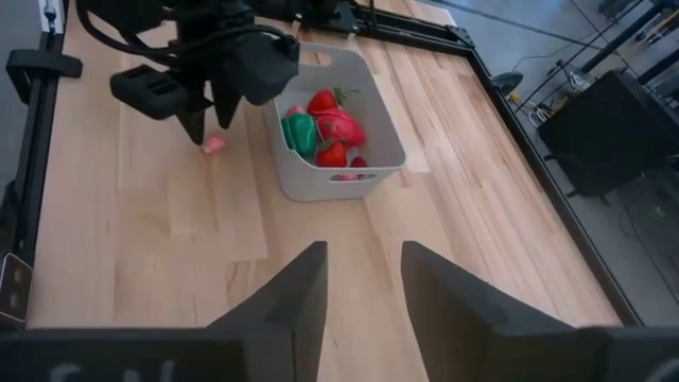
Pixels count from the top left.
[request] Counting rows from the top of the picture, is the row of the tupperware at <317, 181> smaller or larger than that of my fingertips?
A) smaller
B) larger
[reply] A
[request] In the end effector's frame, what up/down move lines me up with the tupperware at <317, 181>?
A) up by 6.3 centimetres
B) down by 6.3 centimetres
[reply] B
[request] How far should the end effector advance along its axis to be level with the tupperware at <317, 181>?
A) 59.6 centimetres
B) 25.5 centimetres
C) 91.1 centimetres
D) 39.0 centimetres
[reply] B
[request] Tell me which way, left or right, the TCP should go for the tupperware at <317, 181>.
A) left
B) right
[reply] A
